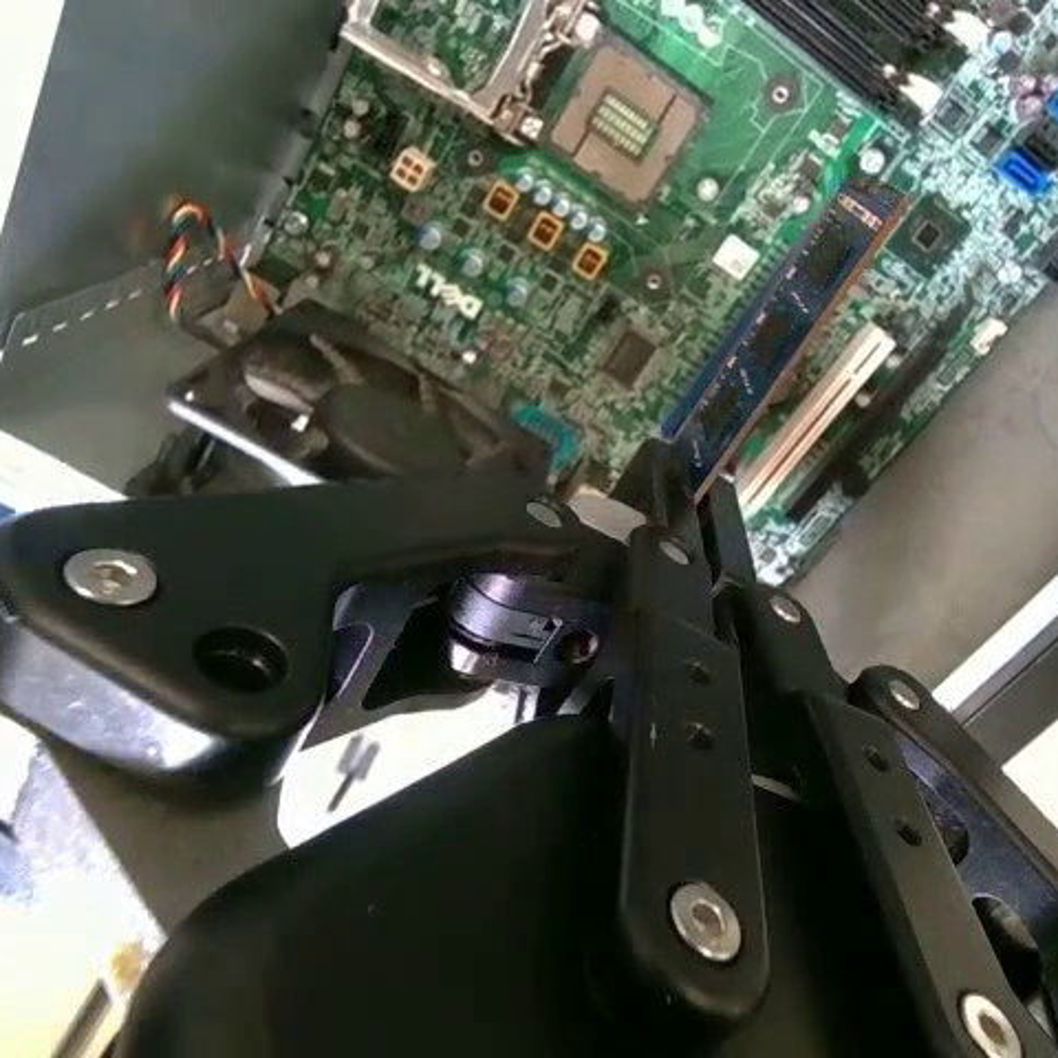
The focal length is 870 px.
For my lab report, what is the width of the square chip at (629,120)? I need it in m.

Around 0.041 m

